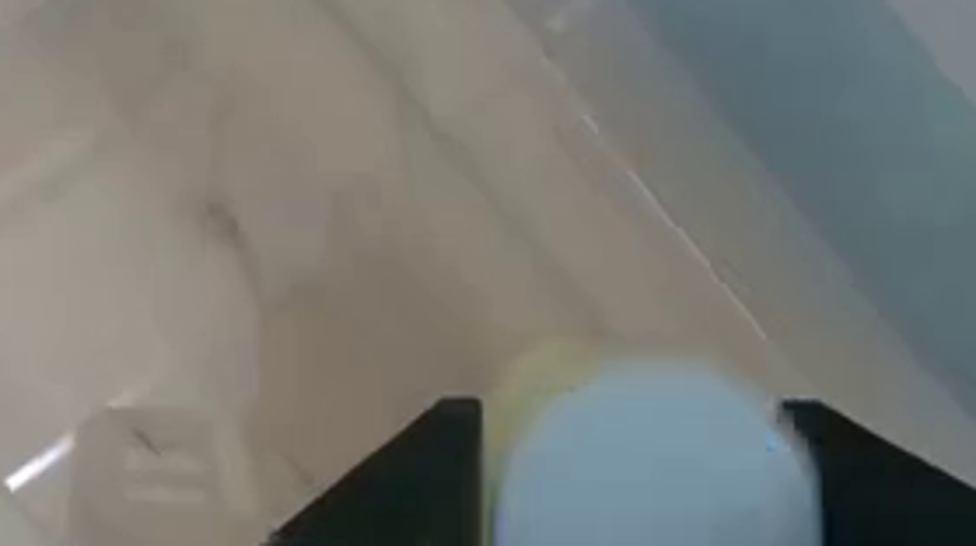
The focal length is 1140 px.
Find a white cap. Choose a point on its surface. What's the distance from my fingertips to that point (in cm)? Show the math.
Where the fingertips would meet: pixel (645, 438), depth ≈ 10.9 cm
White cap: pixel (645, 530), depth ≈ 8.9 cm
Forward = object depth − fingertip depth = 8.9 − 10.9 = -2.0 cm
Right of the fingertips ≈ -0.2 cm
Down from the fingertips ≈ 0.4 cm
Total distance = √(forward² + right² + down²) = √((-2.0)² + (-0.2)² + 0.4²) = 2.0 cm
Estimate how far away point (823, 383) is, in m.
0.16
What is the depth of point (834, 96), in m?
0.17
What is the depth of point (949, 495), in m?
0.08
